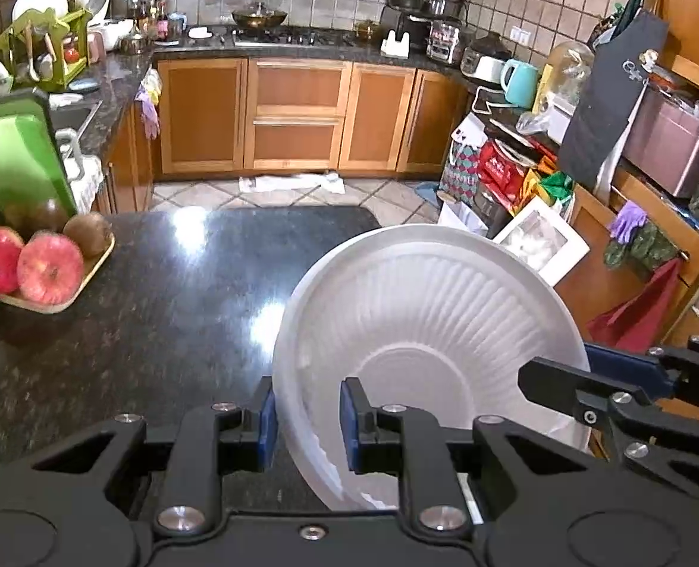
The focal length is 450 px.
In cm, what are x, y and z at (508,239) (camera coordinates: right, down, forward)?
(61.3, -16.9, 162.7)

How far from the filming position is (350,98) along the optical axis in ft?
8.345

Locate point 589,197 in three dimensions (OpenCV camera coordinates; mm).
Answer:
(891, -317, 1449)

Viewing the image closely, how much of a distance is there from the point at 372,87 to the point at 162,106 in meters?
1.259

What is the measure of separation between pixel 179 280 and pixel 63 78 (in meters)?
1.540

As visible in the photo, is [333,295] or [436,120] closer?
[333,295]

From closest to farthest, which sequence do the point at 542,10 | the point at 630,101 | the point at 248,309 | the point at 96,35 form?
the point at 248,309
the point at 630,101
the point at 96,35
the point at 542,10

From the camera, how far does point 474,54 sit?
2.149 m

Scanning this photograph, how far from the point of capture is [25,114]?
0.421 m

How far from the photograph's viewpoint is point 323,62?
2343 millimetres

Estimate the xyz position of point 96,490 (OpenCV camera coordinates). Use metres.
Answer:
(-0.042, 0.035, 0.060)

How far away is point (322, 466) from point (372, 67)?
267.5cm

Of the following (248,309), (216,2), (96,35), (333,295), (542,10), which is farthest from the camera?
(216,2)

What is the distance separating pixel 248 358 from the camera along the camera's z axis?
1.430ft

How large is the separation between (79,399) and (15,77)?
5.646 ft

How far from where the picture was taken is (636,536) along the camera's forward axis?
4.9 cm

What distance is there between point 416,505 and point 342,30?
10.616 ft

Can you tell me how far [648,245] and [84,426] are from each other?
4.889 ft

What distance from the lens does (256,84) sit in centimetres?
233.7

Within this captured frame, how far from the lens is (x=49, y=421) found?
33.0 centimetres

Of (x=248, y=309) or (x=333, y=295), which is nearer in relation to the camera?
(x=333, y=295)

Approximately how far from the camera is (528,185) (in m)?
1.861

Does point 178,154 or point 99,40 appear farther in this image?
point 178,154
